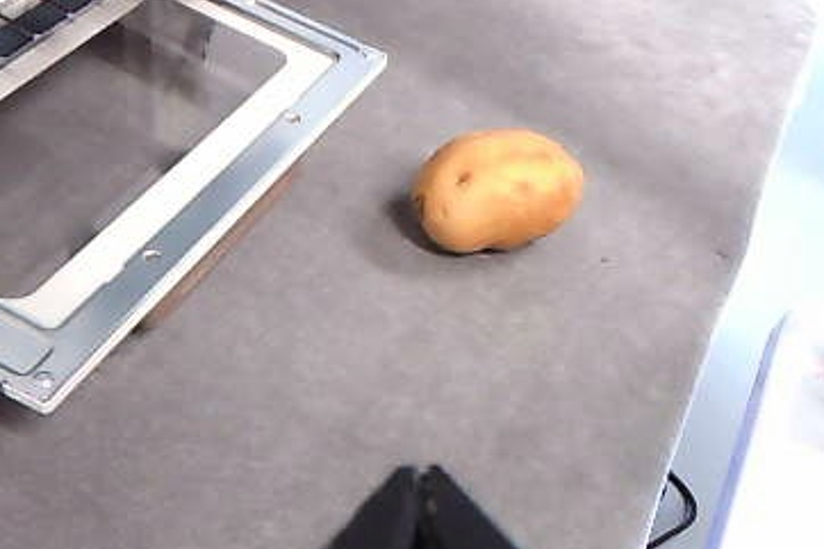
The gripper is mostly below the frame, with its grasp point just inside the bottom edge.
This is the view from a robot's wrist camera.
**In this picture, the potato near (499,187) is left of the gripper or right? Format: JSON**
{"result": "right"}

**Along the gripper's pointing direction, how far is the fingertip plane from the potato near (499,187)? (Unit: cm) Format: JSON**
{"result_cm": 40.2}

